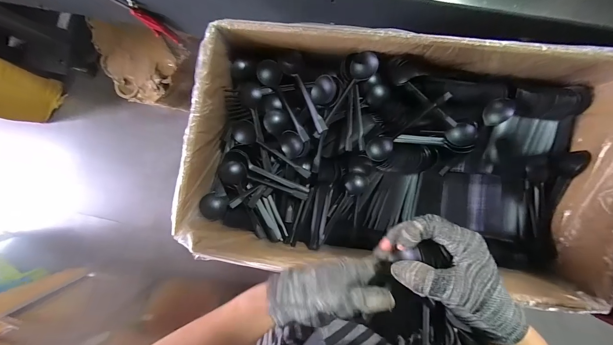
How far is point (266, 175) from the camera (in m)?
0.39
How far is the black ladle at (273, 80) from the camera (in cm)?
38.2
